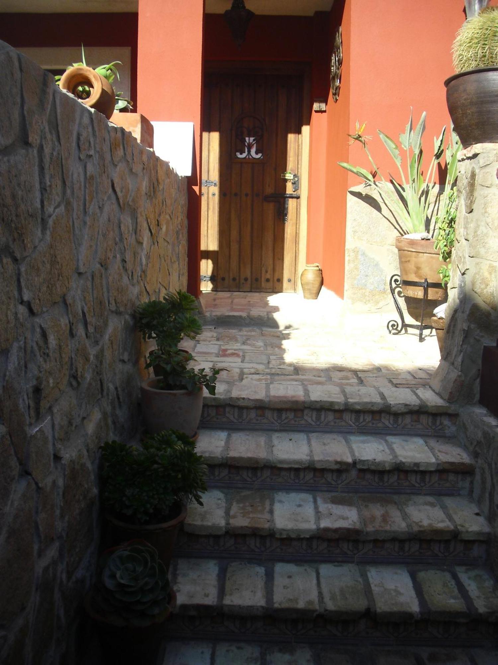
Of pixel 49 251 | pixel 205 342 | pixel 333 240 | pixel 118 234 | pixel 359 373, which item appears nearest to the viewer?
pixel 49 251

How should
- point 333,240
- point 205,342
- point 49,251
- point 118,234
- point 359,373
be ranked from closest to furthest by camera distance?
point 49,251
point 118,234
point 359,373
point 205,342
point 333,240

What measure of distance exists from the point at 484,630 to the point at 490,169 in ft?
5.63

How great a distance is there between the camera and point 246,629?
2186mm

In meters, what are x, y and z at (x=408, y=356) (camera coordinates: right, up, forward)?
(0.93, -0.14, 3.82)

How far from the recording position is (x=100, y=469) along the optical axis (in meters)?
2.12

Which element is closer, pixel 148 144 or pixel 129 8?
pixel 148 144

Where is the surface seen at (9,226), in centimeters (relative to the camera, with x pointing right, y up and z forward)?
(-50, 22, 136)

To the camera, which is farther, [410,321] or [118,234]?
[410,321]

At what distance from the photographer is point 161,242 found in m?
3.42

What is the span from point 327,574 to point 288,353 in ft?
5.52

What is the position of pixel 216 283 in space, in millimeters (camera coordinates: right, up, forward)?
(-298, 453, 6105)

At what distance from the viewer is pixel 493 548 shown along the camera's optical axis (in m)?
2.38

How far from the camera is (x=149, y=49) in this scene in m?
4.54

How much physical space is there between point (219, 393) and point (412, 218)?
2.18 metres

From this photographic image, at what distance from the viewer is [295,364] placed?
3564mm

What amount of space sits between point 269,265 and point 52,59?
265 centimetres

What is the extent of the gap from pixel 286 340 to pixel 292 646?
7.64 feet

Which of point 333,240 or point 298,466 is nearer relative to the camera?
point 298,466

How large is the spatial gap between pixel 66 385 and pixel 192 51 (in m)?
3.44

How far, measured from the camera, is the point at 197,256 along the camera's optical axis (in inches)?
193

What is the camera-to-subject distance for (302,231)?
6039mm

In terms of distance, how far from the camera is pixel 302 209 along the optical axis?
6.01 metres
